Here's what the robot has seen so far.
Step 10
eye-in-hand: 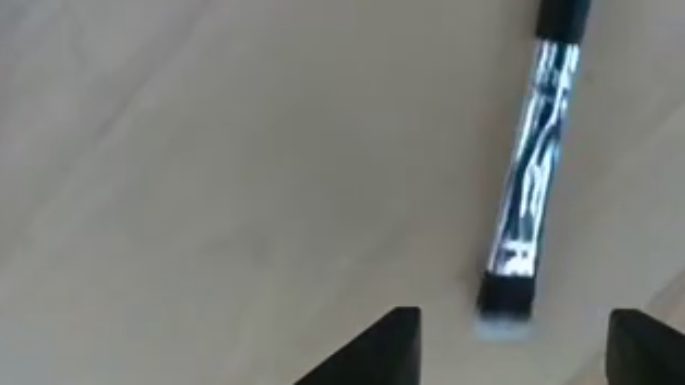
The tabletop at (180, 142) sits 12.1 centimetres from the camera.
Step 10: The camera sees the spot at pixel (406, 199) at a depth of 12.3 centimetres.
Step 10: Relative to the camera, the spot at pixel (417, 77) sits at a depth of 11.7 centimetres.
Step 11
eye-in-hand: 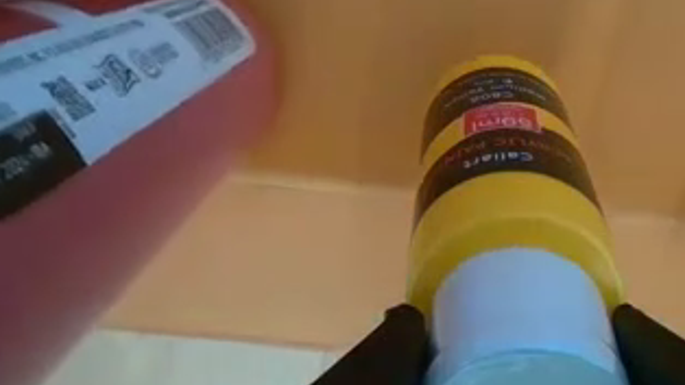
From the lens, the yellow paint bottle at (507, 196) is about 10.7 centimetres away.
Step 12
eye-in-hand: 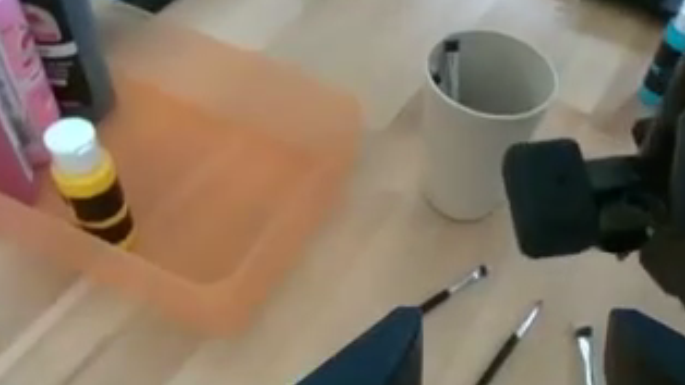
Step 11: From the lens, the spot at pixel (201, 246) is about 20.7 centimetres away.
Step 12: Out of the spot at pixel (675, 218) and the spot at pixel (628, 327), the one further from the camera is the spot at pixel (675, 218).
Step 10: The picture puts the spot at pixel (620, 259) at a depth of 12.5 centimetres.
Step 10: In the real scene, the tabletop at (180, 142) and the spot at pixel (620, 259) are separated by 8.1 centimetres, point to point.
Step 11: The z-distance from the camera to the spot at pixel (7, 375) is 8.7 centimetres.
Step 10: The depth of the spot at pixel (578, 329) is 13.0 centimetres.
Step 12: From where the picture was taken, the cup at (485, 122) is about 41.9 centimetres away.
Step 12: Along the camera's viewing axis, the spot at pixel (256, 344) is 45.2 centimetres out.
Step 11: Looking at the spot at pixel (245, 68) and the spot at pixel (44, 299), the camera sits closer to the spot at pixel (44, 299).
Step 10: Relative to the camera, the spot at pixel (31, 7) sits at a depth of 11.6 centimetres.
